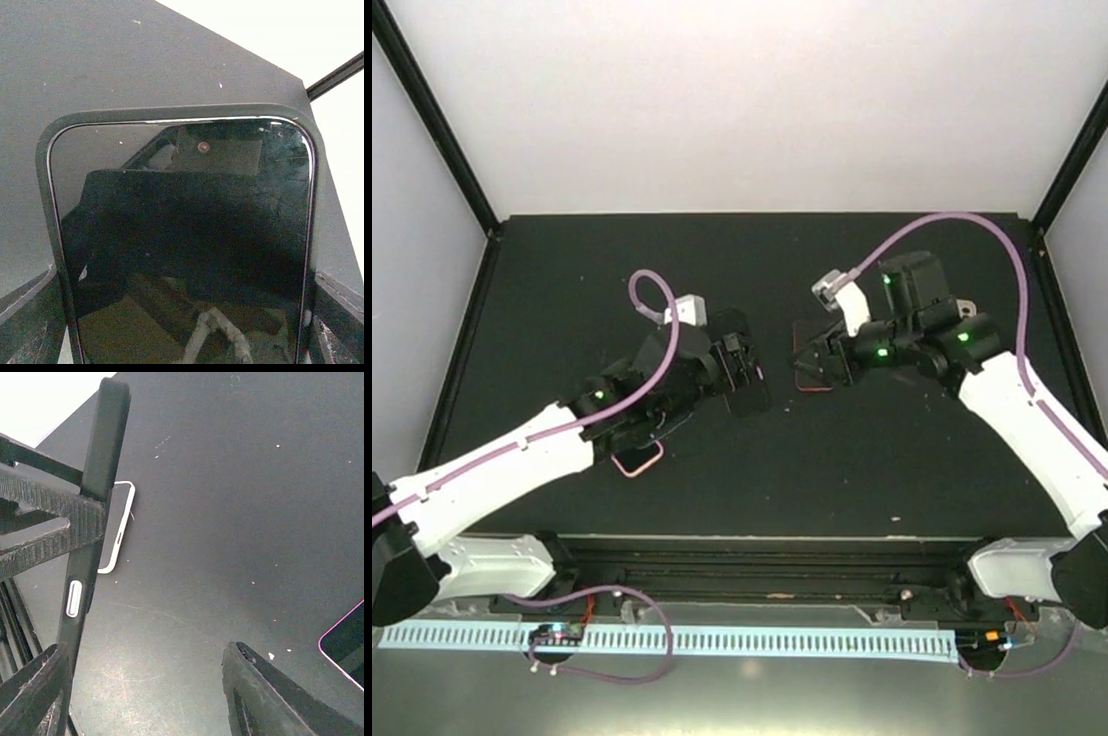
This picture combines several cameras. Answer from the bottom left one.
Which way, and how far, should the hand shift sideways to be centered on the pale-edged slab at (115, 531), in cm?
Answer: 4.3 cm left.
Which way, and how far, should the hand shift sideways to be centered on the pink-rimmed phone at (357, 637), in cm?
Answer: 19.6 cm right.
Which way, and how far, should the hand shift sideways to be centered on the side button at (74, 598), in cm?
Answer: 3.1 cm left.
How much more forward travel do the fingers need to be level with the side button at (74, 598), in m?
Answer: 0.035 m.
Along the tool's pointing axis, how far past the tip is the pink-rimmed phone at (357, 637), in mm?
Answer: 141 mm.
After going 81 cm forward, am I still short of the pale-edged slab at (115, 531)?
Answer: No.
